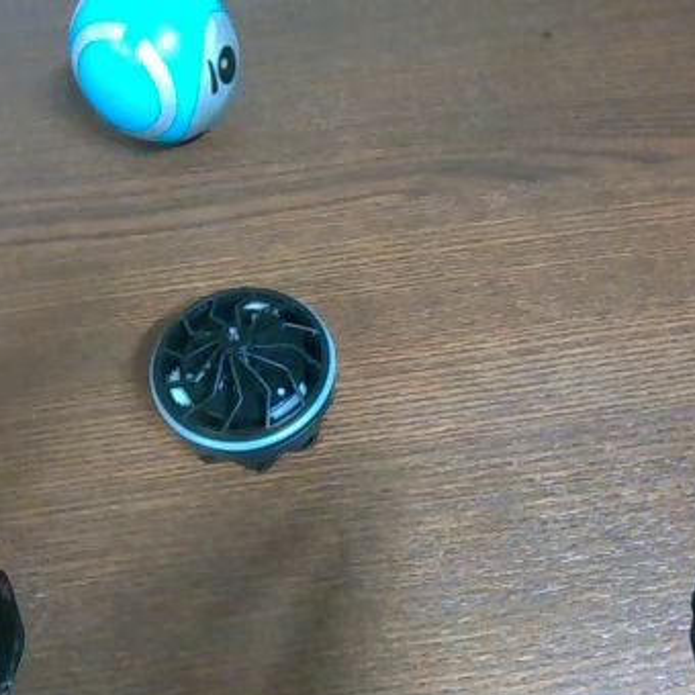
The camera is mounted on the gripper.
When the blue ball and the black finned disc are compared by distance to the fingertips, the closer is the black finned disc.
